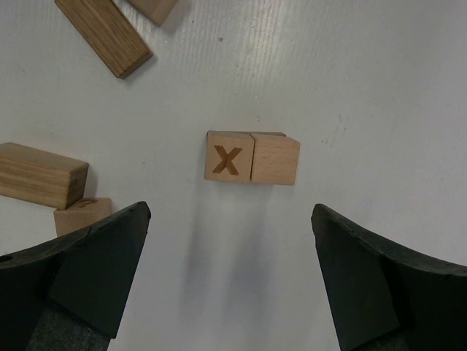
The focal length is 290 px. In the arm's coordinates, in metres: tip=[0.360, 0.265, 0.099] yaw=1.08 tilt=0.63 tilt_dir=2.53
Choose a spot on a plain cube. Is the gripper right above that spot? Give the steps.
Plain cube: pixel (275, 160)
Where the gripper would land: (226, 186)
Offset right in the picture ≈ 0.032 m
Offset up in the picture ≈ 0.017 m
Picture right, in the arm's axes = (cos(yaw), sin(yaw)) = (cos(1.08), sin(1.08)) = (0.471, 0.882)
Picture up, in the arm's axes = (-sin(yaw), cos(yaw)) = (-0.882, 0.471)
Move = offset right × picture right + offset up × picture up = 0.032 × (0.471, 0.882) + 0.017 × (-0.882, 0.471) = (0.000, 0.036) m
Goal = tip + move = (0.360, 0.265) + (0.000, 0.036) = (0.360, 0.301) m
Length of the move = √(0.000² + 0.036²) = 0.036 m
Lined up (within 0.02 m)? 0.036 ≥ 0.02, so no
